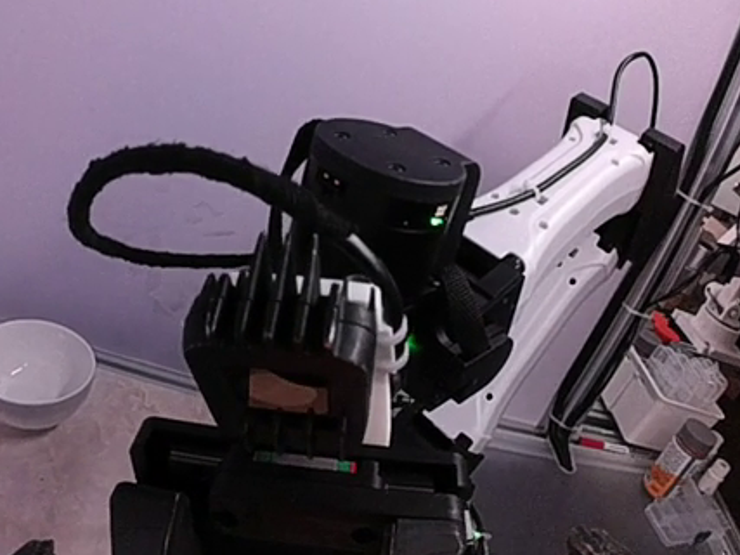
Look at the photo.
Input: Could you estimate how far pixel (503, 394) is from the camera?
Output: About 44.8cm
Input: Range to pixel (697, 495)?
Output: About 73.4cm
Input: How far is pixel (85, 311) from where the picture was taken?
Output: About 66.1cm
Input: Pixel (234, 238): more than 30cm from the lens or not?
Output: Yes
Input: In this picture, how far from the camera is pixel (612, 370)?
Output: About 70.7cm
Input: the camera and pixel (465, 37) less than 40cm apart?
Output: No
